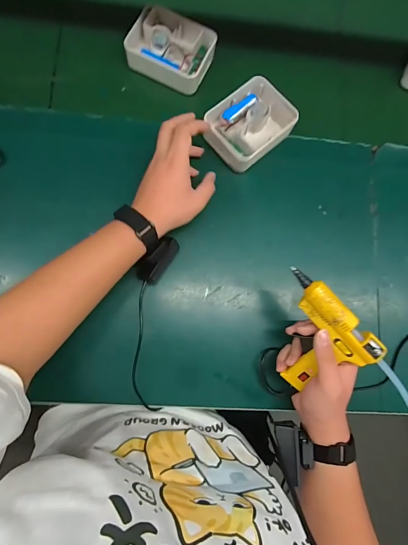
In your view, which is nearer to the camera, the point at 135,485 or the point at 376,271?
the point at 135,485

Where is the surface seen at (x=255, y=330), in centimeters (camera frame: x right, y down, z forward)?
(7.9, 8.9, 46.6)

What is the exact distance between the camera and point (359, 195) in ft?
1.685

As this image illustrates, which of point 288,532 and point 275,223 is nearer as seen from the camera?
point 288,532

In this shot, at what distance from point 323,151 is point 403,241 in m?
0.201

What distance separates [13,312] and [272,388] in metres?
0.349

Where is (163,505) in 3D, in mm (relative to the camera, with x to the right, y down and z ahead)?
(-37, 211, 274)

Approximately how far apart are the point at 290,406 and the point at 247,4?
2.045 m

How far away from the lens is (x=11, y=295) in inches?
13.06

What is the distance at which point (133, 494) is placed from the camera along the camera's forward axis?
0.854 ft

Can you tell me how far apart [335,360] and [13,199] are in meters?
0.516

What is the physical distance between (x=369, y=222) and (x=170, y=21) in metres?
0.476

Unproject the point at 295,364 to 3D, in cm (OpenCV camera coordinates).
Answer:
(12.4, 12.4, 40.8)

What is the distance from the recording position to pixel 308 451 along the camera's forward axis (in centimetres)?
38.1

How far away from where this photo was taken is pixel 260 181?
0.487m

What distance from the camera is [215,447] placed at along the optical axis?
1.308ft

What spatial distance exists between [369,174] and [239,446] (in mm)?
482

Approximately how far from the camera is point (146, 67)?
0.502 m

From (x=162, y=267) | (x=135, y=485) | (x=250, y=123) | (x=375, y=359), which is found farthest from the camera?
(x=250, y=123)

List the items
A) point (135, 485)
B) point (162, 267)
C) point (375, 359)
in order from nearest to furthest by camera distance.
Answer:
1. point (135, 485)
2. point (375, 359)
3. point (162, 267)

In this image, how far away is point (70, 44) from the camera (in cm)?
51.4

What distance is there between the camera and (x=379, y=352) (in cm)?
35.4

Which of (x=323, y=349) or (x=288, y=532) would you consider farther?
(x=323, y=349)
